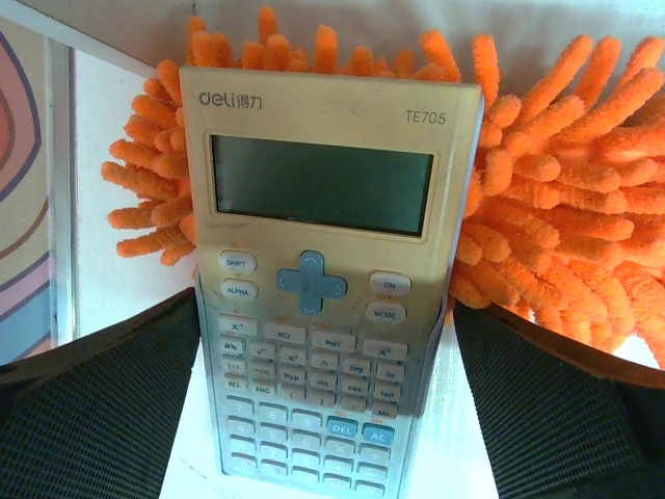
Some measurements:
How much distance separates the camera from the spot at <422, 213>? about 10.3 cm
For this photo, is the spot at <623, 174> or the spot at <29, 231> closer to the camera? the spot at <623, 174>
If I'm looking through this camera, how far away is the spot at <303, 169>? about 10.3 cm
